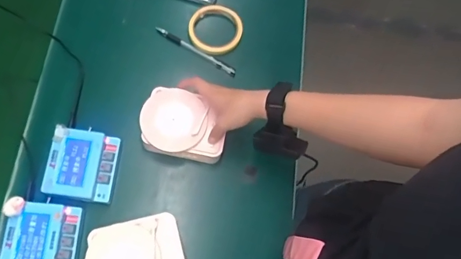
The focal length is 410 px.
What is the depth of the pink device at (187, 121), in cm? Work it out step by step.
Edges: (140, 137), (225, 137)
Real span: about 13.1 cm
Span in the image = 225 - 140 = 85 px
Depth = focal length * real span / span in the image = 410 * 13.1 / 85 = 63.2 cm
